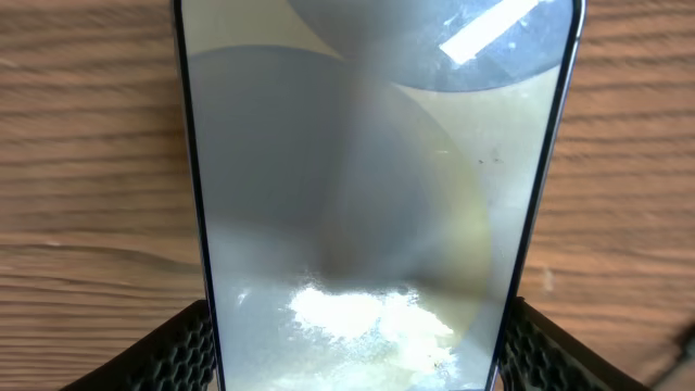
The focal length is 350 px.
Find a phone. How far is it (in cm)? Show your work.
Pixel: (375, 106)
Edges: (194, 195), (540, 195)
Span in the image = 540 − 194 = 346 px
Real span ≈ 7.2 cm
Distance = focal length × real span ÷ span in the image = 350 × 7.2 ÷ 346 = 7.3 cm
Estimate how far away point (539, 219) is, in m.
0.140
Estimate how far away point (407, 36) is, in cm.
6.2
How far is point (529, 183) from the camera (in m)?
0.072
